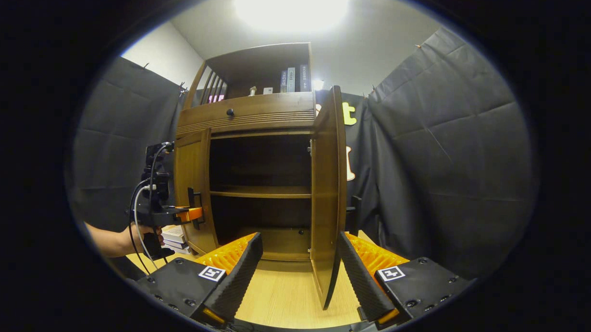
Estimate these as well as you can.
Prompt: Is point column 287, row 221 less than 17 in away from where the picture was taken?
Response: nope

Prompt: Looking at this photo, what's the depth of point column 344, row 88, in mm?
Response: 1303 mm

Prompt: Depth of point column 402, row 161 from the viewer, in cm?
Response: 82 cm

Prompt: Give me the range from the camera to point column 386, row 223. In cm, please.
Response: 90 cm

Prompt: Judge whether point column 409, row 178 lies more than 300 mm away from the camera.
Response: yep

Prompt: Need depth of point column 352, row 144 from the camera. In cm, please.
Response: 121 cm

